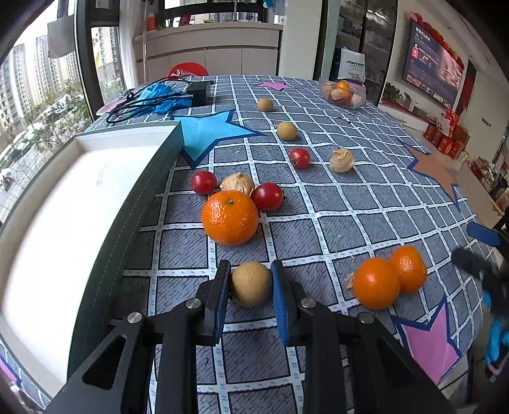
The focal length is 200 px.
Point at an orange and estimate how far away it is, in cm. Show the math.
Pixel: (228, 214)
Edge pixels: (201, 219), (257, 217)
Apparent span = √((257 - 201)² + (219 - 217)²) = 56 px
Actual span ≈ 3.7 cm
Depth = focal length × actual span / apparent span = 200 × 3.7 / 56 = 13.2 cm
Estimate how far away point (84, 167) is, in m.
0.196
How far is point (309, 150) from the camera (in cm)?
22.9
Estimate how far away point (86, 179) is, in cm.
17.9
